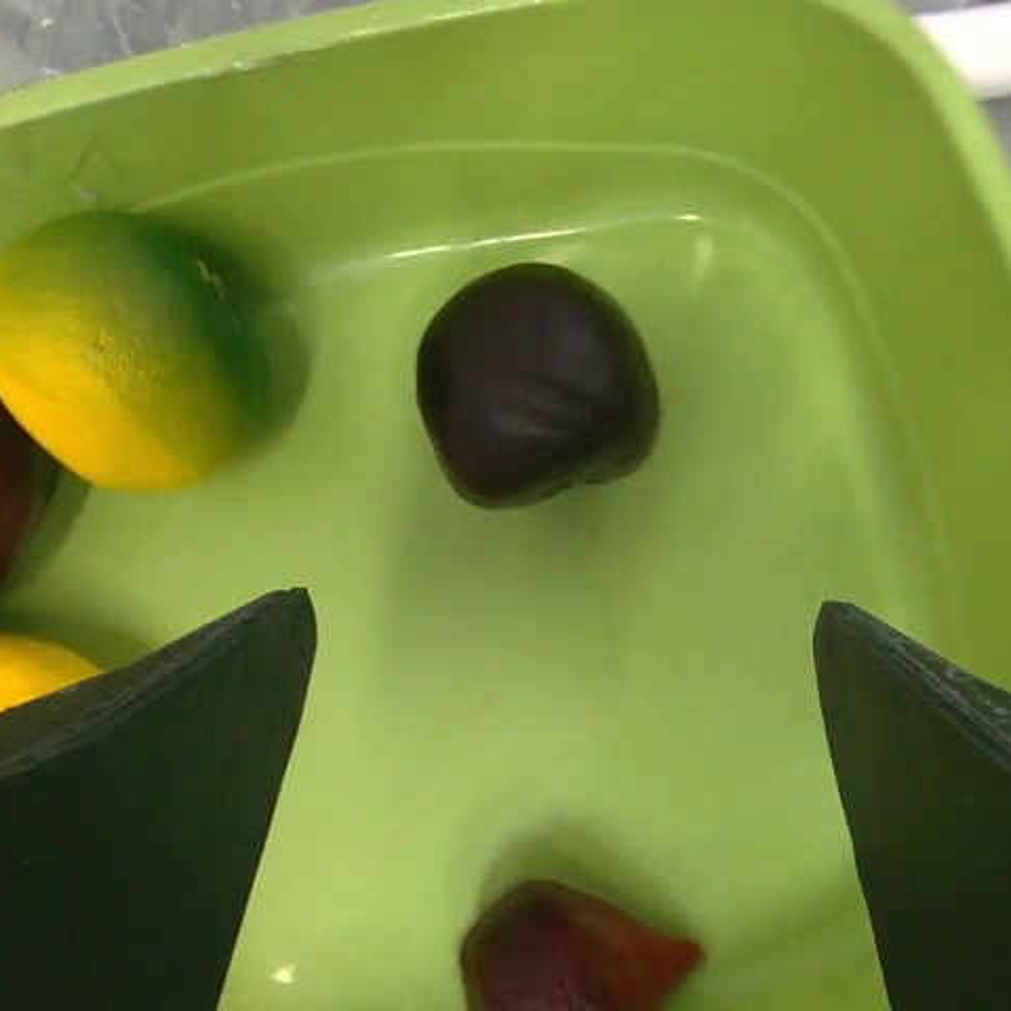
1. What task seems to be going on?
Picking up fruit from a bin
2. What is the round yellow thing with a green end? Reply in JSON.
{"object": "citrus-like fruit"}
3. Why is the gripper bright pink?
The gripper isn't pink; its fingers are a very dark green or black.
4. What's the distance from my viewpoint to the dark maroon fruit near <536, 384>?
Somewhere near 8.7 in.
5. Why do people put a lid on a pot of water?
A lid traps heat, so the water boils faster.
